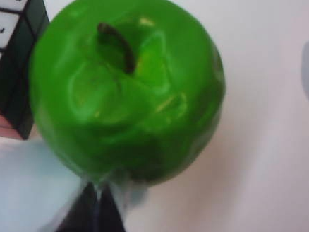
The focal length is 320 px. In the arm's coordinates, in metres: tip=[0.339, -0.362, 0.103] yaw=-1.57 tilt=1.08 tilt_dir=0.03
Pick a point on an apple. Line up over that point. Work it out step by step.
Apple: pixel (128, 85)
Spot straight below the gripper: (112, 226)
Offset right in the picture ≈ 0.009 m
Offset up in the picture ≈ 0.034 m
Picture right, in the arm's axes = (cos(yaw), sin(yaw)) = (cos(-1.57), sin(-1.57)) = (0.001, -1.000)
Picture up, in the arm's axes = (-sin(yaw), cos(yaw)) = (1.000, 0.001)
Move = offset right * picture right + offset up * picture up = 0.009 * (0.001, -1.000) + 0.034 * (1.000, 0.001) = (0.034, -0.009) m
Goal = tip + move = (0.339, -0.362) + (0.034, -0.009) = (0.373, -0.371) m
Distance to move = sqrt(0.034^2 + (-0.009)^2) = 0.035 m
Lined up already (within 0.02 m)? 0.035 >= 0.02, so no
